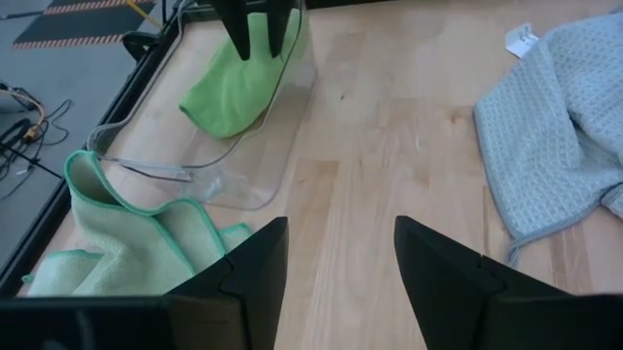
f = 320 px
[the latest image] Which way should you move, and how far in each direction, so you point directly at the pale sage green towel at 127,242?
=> left by 0.194 m, down by 0.110 m
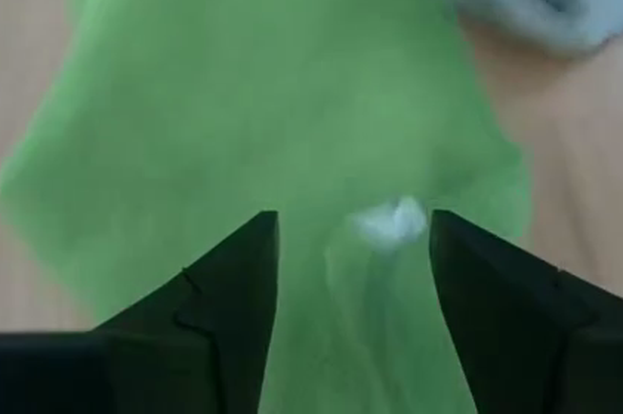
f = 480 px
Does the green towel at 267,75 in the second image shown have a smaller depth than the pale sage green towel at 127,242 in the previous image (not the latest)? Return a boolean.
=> true
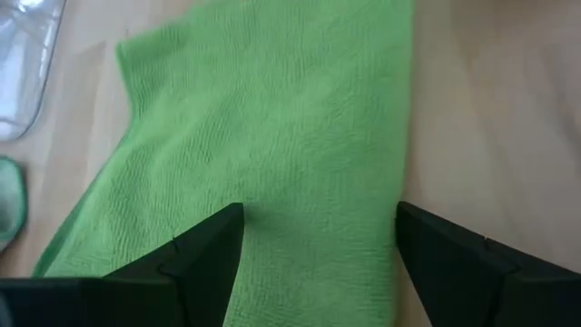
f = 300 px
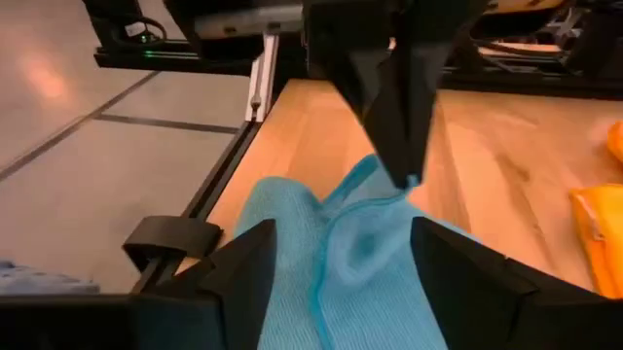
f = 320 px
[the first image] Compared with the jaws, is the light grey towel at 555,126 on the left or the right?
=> right
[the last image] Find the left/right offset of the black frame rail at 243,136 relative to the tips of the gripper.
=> left by 0.079 m
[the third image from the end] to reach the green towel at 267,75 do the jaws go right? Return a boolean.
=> false
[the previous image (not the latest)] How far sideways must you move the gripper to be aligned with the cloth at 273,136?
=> left by 0.019 m
